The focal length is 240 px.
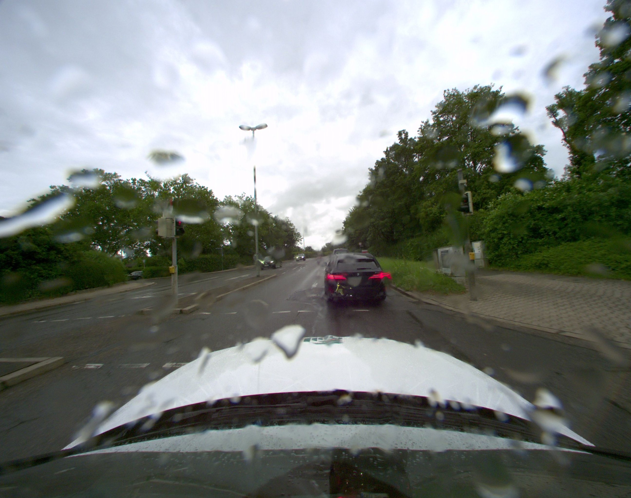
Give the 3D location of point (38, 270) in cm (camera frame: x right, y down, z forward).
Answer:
(-1373, 111, 1150)

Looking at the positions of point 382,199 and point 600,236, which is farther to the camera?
point 382,199

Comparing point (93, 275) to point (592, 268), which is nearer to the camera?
point (592, 268)

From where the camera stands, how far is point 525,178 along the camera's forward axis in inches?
661

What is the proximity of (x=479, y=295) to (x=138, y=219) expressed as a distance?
114 ft

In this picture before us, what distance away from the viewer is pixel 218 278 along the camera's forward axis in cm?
1924

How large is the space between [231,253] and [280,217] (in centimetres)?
2453

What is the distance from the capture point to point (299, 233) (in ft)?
237

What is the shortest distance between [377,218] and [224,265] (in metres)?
23.5

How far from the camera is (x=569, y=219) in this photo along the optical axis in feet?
31.0

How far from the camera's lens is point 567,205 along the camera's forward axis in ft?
32.2

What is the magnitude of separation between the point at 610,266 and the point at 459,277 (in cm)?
464

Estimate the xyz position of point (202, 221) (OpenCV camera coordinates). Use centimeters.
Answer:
(-1552, -337, 3117)

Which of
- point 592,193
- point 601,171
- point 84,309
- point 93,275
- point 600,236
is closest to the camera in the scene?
point 84,309

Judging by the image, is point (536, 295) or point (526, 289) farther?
point (526, 289)

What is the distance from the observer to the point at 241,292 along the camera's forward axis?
9.80m

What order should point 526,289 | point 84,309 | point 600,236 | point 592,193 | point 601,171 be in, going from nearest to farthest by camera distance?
point 526,289, point 84,309, point 600,236, point 592,193, point 601,171

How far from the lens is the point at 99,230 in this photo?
103 ft

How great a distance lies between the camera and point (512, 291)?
22.7 ft

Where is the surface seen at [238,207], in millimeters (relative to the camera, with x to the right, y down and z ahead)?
(-14091, -6821, 40915)

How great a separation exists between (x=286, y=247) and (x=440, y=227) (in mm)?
57286

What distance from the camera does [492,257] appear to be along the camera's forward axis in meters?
12.0

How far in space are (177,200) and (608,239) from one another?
122ft
